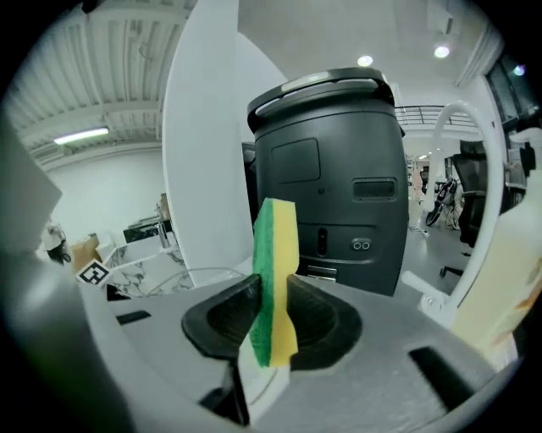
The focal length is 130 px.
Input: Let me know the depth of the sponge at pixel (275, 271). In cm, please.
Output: 9.9
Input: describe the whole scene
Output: It's a fisheye view of a bright indoor space with white walls, a white ribbed ceiling on the left and ceiling lights. A bulky dark grey machine stands in the middle, with a black office chair off to the right and a black and white square marker on the left. In front, dark gripper fingers have a two-tone sponge pinched between them.
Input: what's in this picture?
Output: A wrist-camera view of a gripper holding a green and yellow sponge, with a big dark grey machine behind it in a white room.
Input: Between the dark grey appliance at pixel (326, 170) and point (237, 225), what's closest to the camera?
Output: dark grey appliance at pixel (326, 170)
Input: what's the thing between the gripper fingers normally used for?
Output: It's for scrubbing and wiping things like dishes or surfaces.
